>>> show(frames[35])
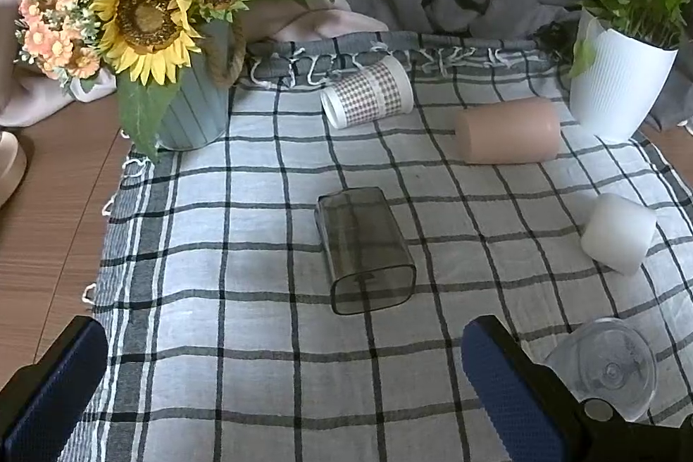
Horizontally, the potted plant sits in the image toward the left.
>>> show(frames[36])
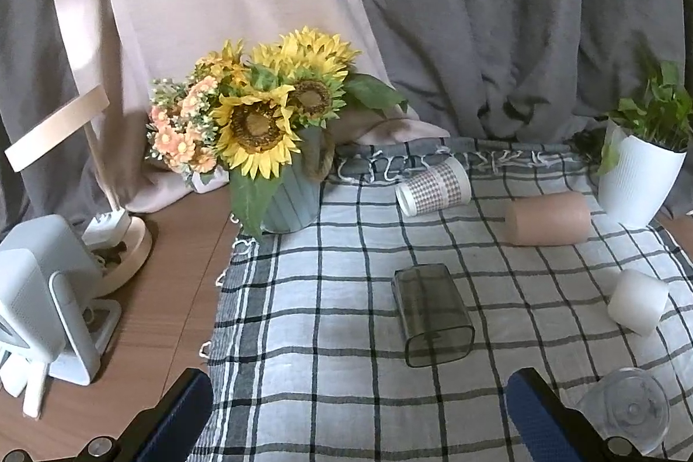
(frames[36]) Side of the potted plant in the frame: right.
